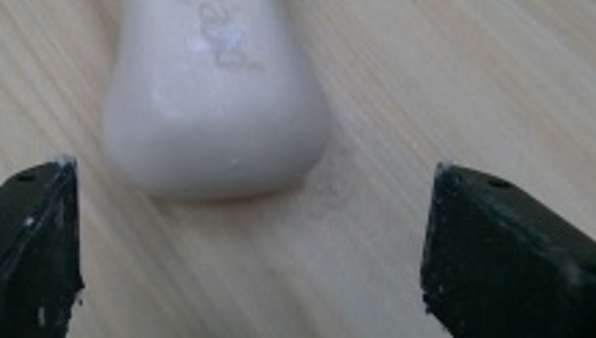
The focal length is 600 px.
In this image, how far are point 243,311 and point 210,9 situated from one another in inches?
2.75

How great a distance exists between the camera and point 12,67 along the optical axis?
14.9 cm

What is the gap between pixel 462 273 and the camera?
93 mm

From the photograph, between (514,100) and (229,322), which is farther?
(514,100)

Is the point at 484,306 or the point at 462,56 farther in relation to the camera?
the point at 462,56

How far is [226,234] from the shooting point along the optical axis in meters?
0.146

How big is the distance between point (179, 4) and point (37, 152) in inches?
2.09

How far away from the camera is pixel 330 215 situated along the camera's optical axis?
0.153 metres

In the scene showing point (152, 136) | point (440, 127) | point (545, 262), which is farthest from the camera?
point (440, 127)

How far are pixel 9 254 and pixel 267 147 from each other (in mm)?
69

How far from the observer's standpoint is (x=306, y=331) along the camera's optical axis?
14.2 centimetres

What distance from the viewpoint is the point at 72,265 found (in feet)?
0.295

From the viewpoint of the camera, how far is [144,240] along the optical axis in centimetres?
14.1

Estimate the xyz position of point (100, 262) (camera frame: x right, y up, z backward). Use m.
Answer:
(-0.047, -0.022, -0.137)

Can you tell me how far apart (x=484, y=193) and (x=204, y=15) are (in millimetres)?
71

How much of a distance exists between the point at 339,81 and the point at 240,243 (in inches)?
2.10

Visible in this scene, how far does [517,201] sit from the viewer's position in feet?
0.290

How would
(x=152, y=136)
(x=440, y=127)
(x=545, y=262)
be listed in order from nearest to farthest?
(x=545, y=262) → (x=152, y=136) → (x=440, y=127)

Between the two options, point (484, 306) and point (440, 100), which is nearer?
point (484, 306)

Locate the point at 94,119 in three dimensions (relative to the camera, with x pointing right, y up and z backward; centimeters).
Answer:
(-5.3, 1.3, -14.9)

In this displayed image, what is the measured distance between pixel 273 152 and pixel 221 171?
0.012 m

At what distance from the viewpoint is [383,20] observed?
177mm

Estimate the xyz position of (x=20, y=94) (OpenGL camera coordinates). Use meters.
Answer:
(-0.073, 0.019, -0.147)
